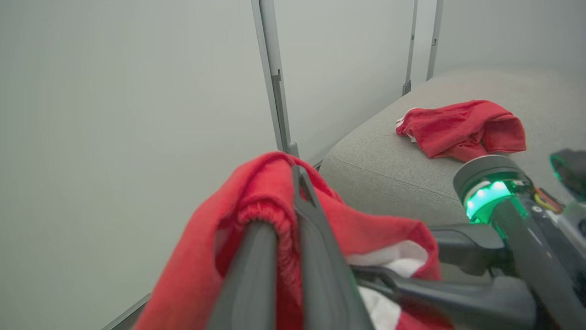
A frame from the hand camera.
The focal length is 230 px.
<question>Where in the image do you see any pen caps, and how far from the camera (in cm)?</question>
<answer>No pen caps in view</answer>
